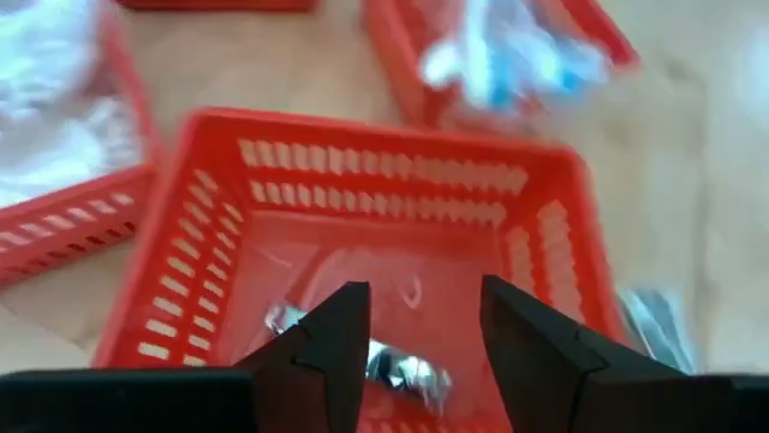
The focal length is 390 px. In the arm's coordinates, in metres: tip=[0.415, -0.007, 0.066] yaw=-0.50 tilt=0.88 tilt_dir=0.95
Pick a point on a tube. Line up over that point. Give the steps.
Tube: at (403, 368)
Spot straight below the gripper: (388, 343)
Gap right in the image ≈ 0.006 m
Gap up in the image ≈ -0.011 m
Image right, in the arm's axes = (cos(yaw), sin(yaw)) = (cos(-0.50), sin(-0.50)) = (0.878, -0.479)
Image up, in the arm's axes = (-sin(yaw), cos(yaw)) = (0.479, 0.878)
Move = gap right × image right + gap up × image up = 0.006 × (0.878, -0.479) + (-0.011) × (0.479, 0.878) = (0.000, -0.013) m
Goal = tip + move = (0.415, -0.007) + (0.000, -0.013) = (0.415, -0.020) m
Length of the move = √(0.000² + (-0.013)²) = 0.013 m
Lined up to begin with (within 0.02 m)? 0.013 < 0.02, so yes
